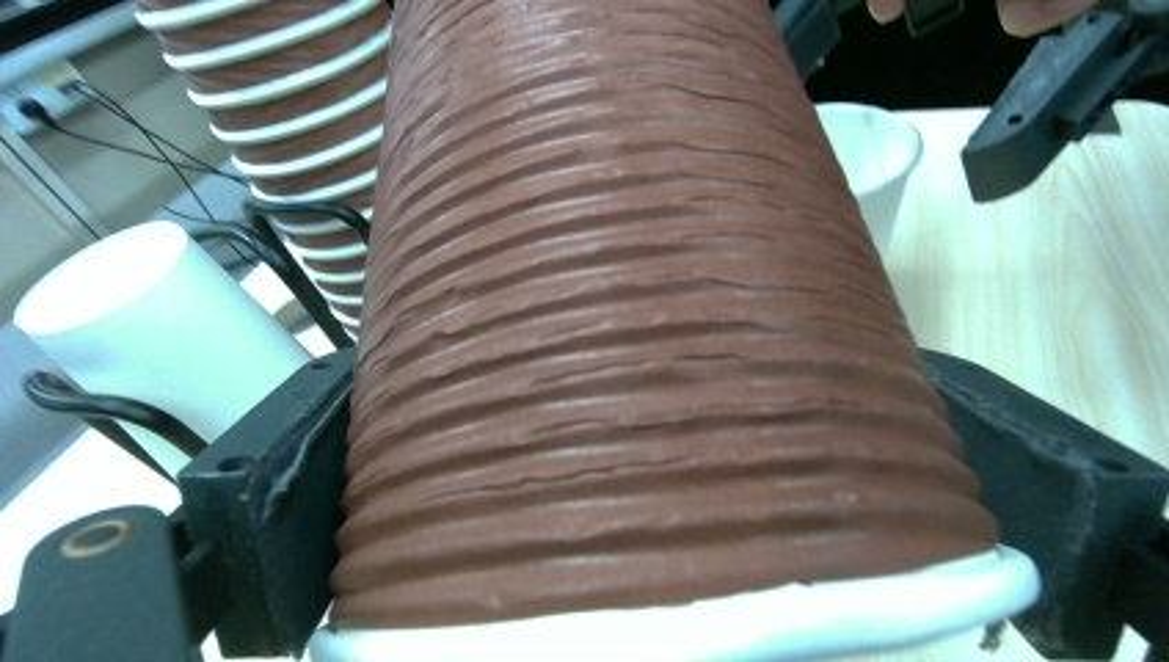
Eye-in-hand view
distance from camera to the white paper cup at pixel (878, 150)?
258 mm
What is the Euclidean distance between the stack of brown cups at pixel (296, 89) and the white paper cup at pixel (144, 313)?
92 mm
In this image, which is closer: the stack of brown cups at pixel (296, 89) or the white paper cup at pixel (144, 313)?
the white paper cup
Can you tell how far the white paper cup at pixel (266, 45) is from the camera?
203 mm
